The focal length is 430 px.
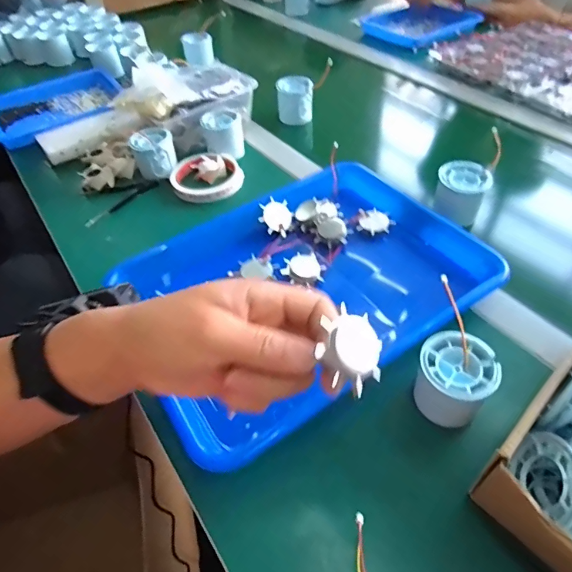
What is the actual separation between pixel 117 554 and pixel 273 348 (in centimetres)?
98.1

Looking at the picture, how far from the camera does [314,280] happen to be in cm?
43.6

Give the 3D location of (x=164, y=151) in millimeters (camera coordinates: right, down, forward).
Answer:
(-158, -175, 563)

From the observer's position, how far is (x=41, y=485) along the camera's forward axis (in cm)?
90.8

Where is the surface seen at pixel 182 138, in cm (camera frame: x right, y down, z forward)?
(-14.7, -20.9, 61.3)

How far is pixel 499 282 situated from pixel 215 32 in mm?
1124

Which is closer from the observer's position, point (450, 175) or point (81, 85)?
point (450, 175)

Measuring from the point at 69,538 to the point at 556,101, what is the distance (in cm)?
122.7

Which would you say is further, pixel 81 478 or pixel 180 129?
pixel 81 478

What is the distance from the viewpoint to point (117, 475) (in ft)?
3.191

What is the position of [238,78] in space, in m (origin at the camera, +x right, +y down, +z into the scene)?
(-0.072, -0.314, 0.656)

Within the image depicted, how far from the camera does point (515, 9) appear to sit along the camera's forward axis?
2.996 ft

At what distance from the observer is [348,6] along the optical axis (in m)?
1.097

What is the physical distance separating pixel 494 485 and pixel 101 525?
96.1 centimetres

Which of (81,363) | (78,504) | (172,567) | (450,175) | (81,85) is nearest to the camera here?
(81,363)

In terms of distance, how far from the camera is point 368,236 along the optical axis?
0.479 metres

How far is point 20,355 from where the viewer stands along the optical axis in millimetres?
268

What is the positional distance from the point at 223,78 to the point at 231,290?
0.504 metres

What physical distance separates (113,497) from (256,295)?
0.935 meters

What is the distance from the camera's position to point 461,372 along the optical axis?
12.76 inches

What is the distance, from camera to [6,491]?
2.869 ft

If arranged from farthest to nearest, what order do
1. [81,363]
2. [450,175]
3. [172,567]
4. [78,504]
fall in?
[78,504] → [172,567] → [450,175] → [81,363]
